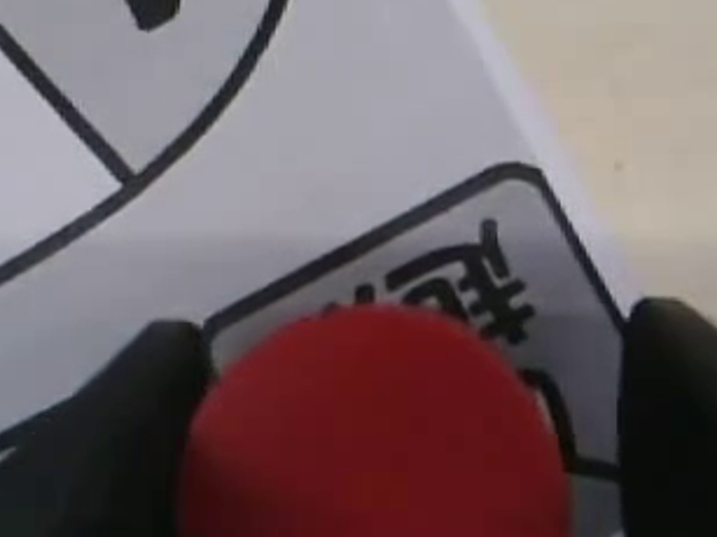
Please compare pixel 641,346 and the start square seen at 500,255 and say which is nearer to the camera.
Answer:
Pixel 641,346.
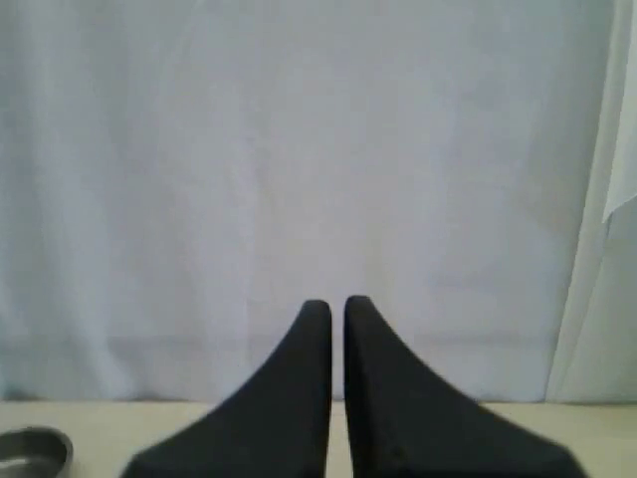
Please compare pixel 190,434 and pixel 458,37 and say which is nearer to the camera.
Answer:
Pixel 190,434.
